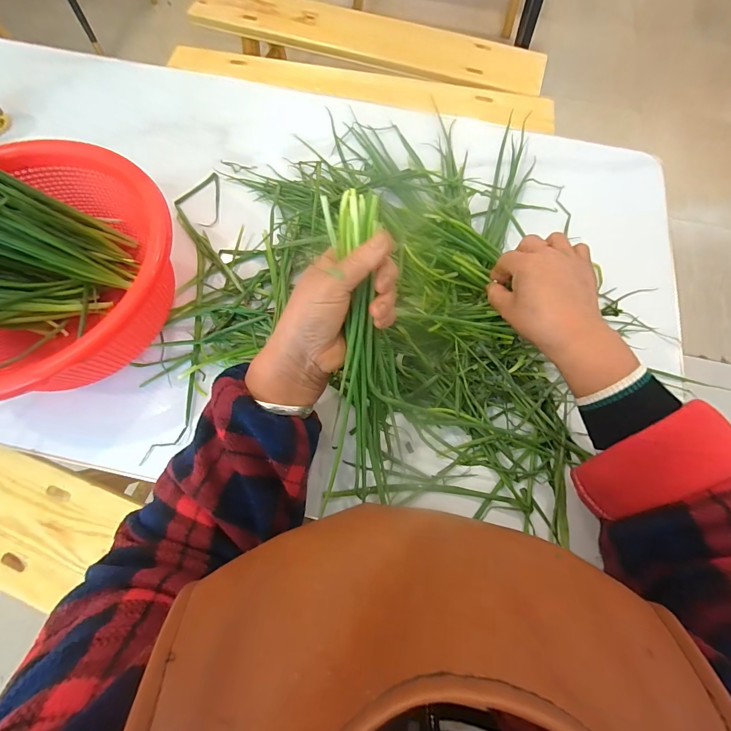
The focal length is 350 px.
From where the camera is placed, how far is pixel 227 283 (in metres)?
0.441

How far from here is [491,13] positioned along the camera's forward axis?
6.070 ft

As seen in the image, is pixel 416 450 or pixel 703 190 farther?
pixel 703 190

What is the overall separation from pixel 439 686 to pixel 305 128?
25.26 inches

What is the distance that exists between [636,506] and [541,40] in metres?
2.551

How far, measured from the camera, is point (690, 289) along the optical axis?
135.4 centimetres

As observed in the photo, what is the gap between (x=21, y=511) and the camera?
0.602 meters

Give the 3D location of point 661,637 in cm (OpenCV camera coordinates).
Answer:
(15.4, 14.1, 18.4)

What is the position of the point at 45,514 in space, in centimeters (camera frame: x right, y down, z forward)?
(-55.1, 25.7, 60.9)

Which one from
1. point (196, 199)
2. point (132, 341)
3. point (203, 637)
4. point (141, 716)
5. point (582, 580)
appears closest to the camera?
point (141, 716)

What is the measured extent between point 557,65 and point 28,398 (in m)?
2.489

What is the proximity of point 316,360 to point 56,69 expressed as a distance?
68.0 centimetres

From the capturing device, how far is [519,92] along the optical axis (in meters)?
1.001

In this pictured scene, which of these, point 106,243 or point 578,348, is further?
point 106,243

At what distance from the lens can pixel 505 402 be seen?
1.295 feet

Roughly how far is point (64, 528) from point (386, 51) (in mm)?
1474

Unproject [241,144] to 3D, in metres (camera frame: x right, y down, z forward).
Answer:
(-0.185, -0.330, 0.530)

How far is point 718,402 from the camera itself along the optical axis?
50.05 inches

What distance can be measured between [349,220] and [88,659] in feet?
1.081

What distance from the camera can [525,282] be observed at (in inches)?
13.05

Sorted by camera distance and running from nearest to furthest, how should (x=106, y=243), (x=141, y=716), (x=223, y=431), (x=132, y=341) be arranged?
(x=141, y=716)
(x=223, y=431)
(x=132, y=341)
(x=106, y=243)

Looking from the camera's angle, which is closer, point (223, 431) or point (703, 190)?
point (223, 431)

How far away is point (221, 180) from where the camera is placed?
0.495 meters
